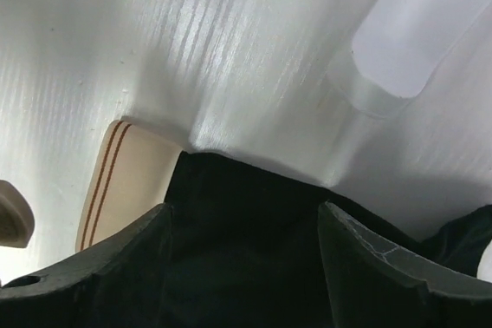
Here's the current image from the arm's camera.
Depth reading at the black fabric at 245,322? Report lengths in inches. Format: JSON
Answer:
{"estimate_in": 7}
